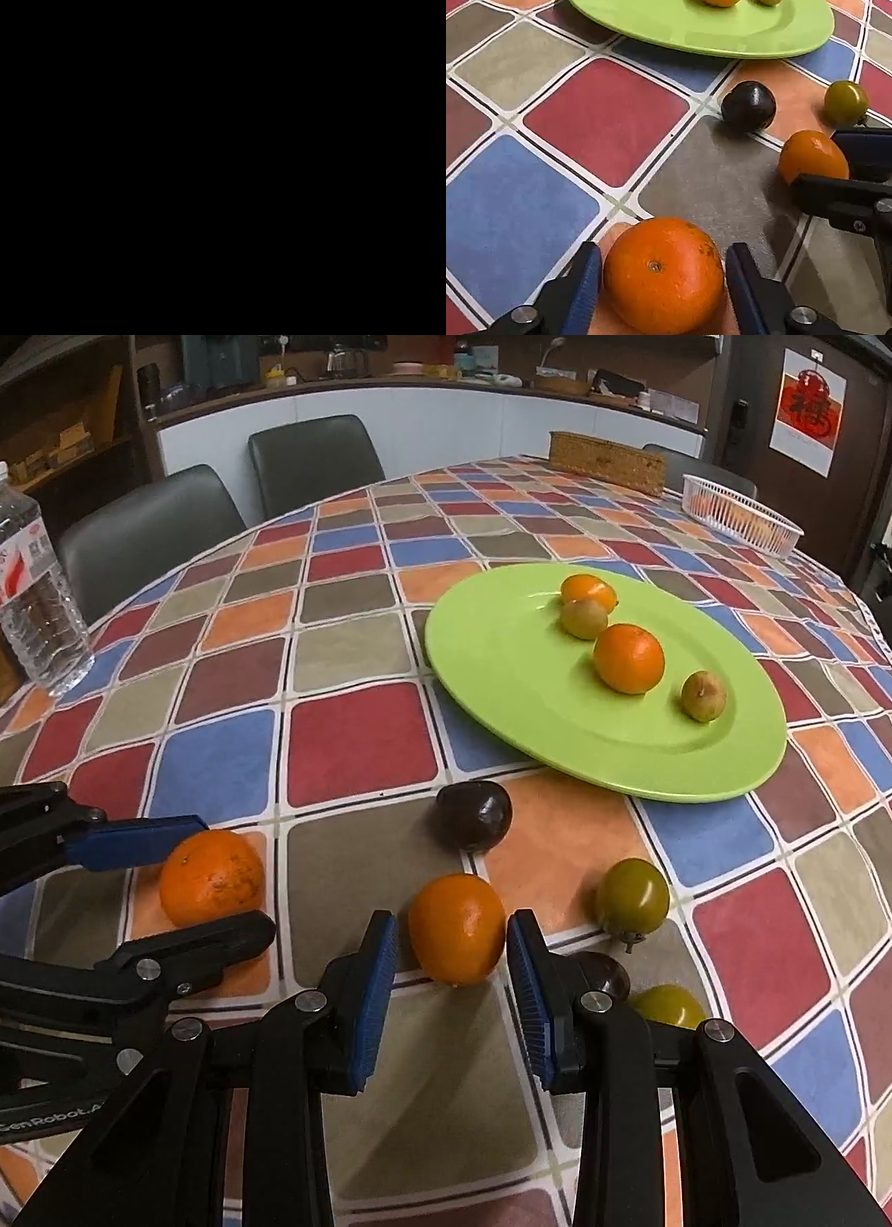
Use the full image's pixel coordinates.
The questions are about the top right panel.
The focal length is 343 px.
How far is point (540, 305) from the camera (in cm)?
8.3
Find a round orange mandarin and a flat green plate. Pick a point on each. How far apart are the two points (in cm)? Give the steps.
Round orange mandarin: at (665, 276), depth ~ 9.8 cm
Flat green plate: at (667, 25), depth ~ 21.7 cm
Difference across the image ~ 12.6 cm
Depth difference = 21.7 - 9.8 = 11.9 cm
Total distance = sqrt(difference across the image**2 + depth difference**2) = sqrt(12.6**2 + 11.9**2) = 17.3 cm
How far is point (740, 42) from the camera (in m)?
0.201
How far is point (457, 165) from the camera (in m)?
0.149
